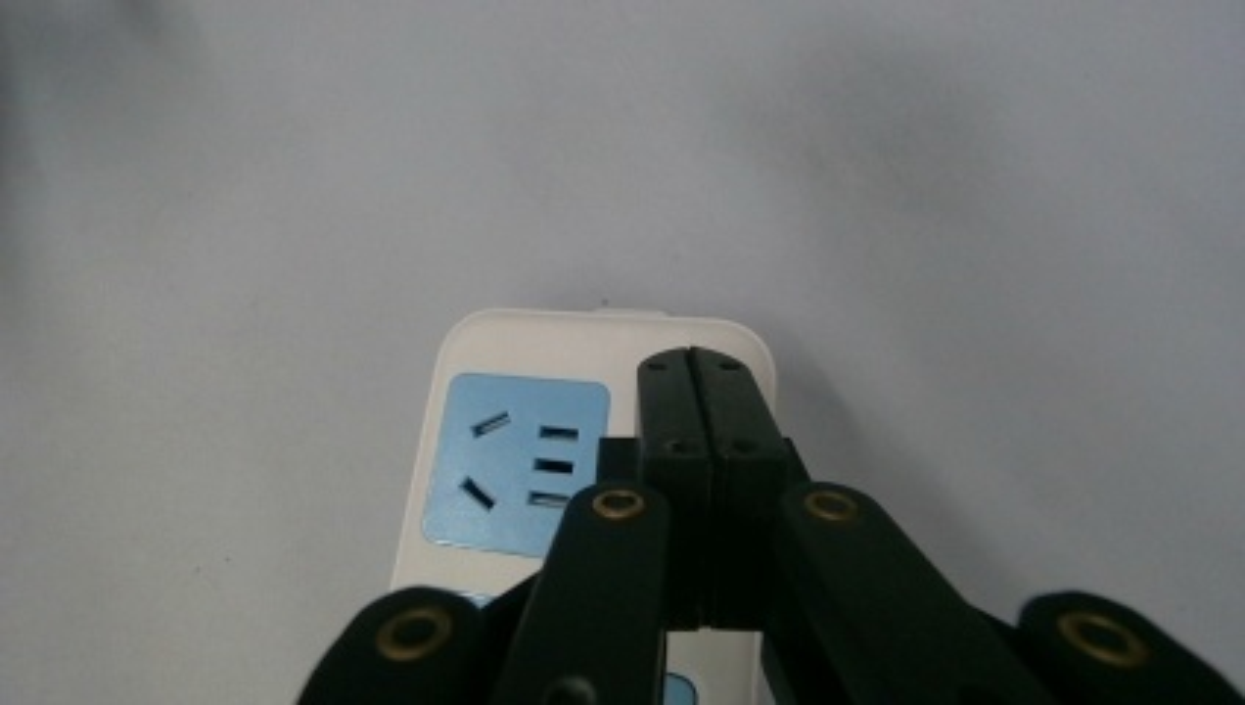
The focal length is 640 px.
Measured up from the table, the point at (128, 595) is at 0.0 inches.
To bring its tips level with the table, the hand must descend 1.5 inches.
